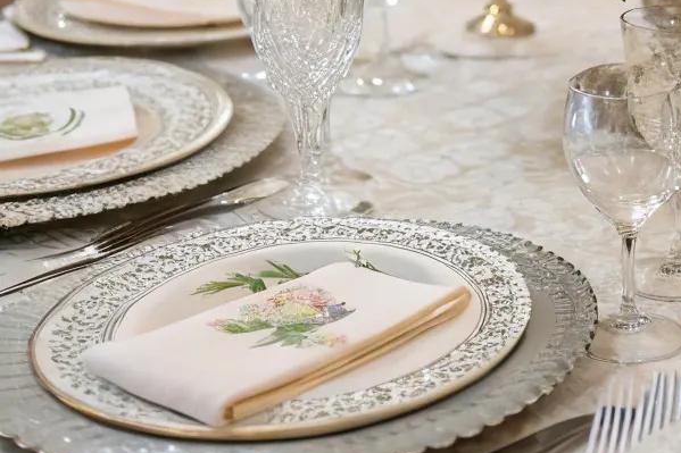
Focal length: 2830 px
Operator: Give me the longest visible dimension of the white dinner plate located at <280, 262>.
A. 0.7 ft
B. 0.3 ft
C. 0.5 ft
D. 1.0 ft
Robot: D.
Operator: Need the folded white napkin located at <273, 343>'s length.
A. 5.6 ft
B. 2.8 ft
C. 0.7 ft
D. 1.4 ft
Robot: C.
Operator: In the actual world, the white dinner plate located at <280, 262> is how far from the folded white napkin located at <273, 343>?
A. 1.0 ft
B. 0.5 ft
Robot: B.
